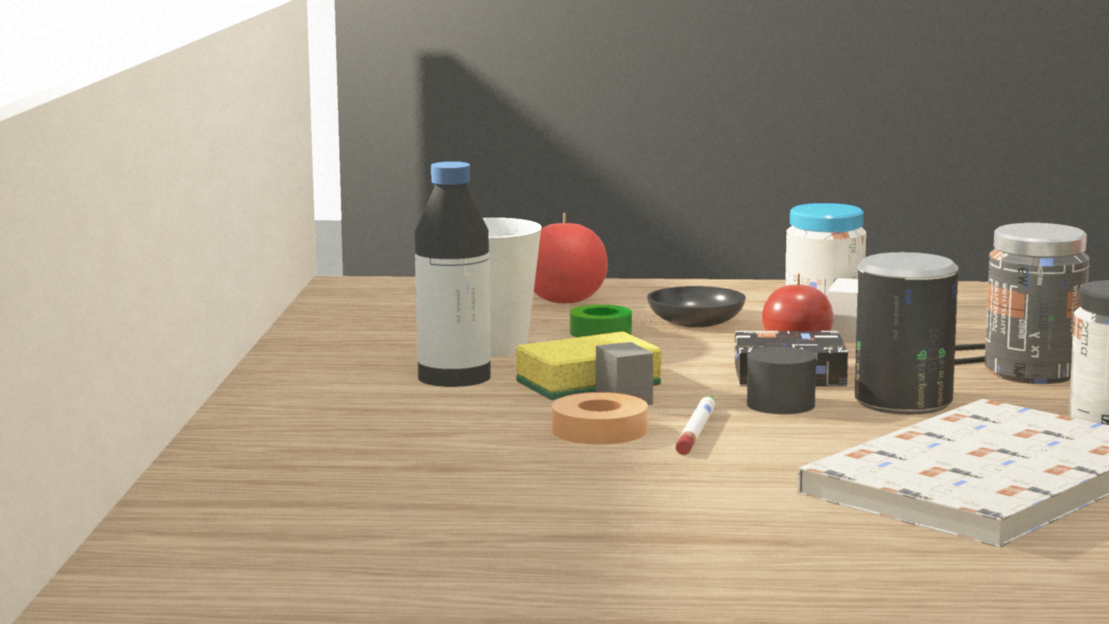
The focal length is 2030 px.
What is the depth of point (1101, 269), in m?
2.21
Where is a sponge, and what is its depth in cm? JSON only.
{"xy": [570, 364], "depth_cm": 155.8}
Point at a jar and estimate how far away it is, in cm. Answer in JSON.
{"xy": [825, 244], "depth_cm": 176.6}
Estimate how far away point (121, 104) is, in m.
1.33
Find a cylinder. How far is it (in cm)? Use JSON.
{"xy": [781, 380], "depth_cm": 151.0}
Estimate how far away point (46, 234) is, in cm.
117.7
